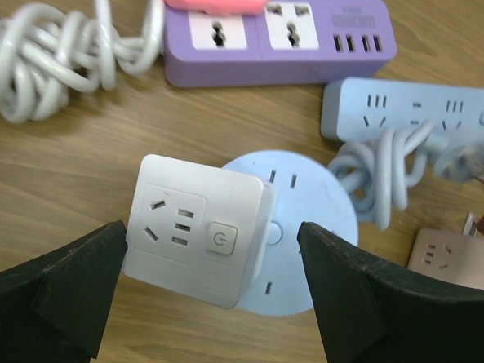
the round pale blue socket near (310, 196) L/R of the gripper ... right
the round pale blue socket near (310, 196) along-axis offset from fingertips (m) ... 0.032
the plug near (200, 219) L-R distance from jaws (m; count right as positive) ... -0.005
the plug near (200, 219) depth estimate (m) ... 0.138
